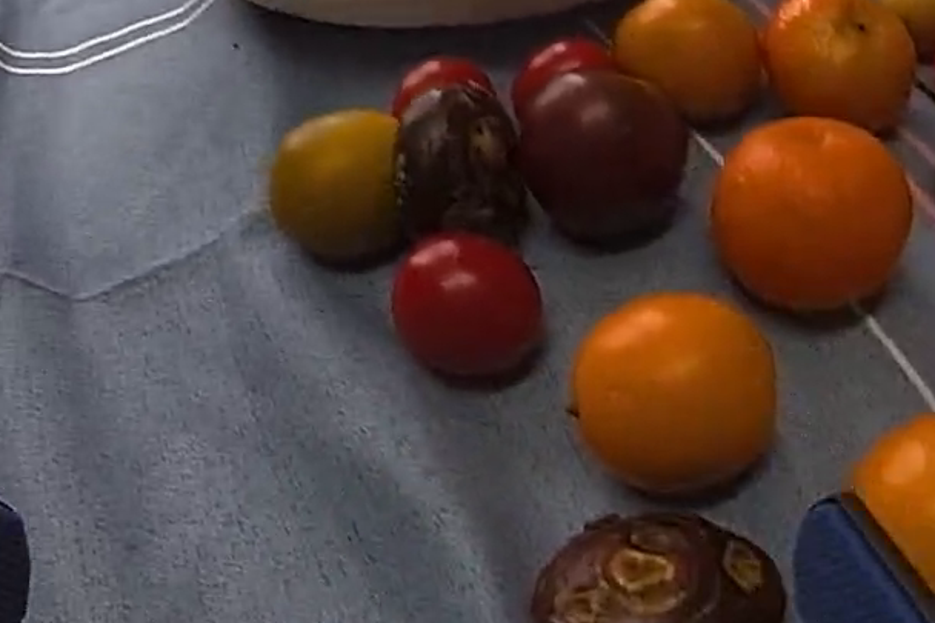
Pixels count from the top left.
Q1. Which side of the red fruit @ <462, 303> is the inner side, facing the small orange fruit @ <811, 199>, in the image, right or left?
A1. Right

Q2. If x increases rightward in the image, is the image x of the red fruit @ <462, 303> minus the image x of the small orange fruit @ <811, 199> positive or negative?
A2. Negative

